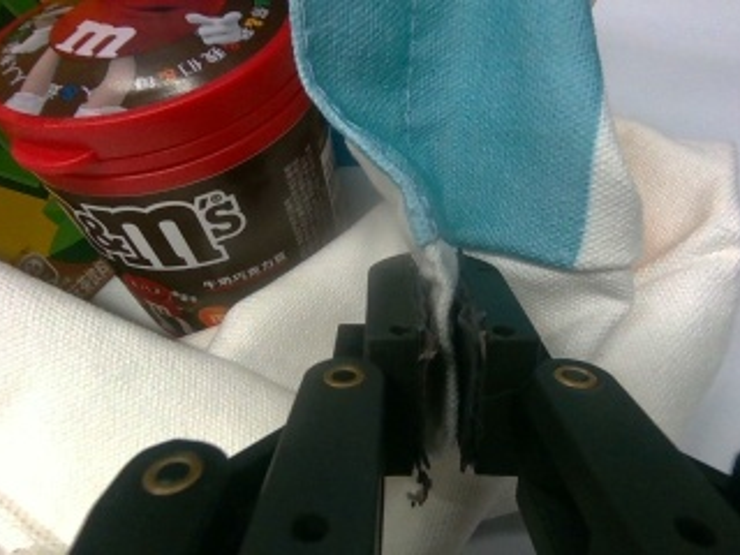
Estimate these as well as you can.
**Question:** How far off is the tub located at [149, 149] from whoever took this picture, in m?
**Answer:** 0.085 metres

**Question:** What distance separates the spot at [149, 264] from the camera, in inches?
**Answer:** 4.2 inches

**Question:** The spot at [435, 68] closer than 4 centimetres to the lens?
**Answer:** No

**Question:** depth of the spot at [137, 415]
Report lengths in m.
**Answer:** 0.101 metres

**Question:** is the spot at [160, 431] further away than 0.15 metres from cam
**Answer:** No

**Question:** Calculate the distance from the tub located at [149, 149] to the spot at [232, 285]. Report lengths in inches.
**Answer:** 1.5 inches

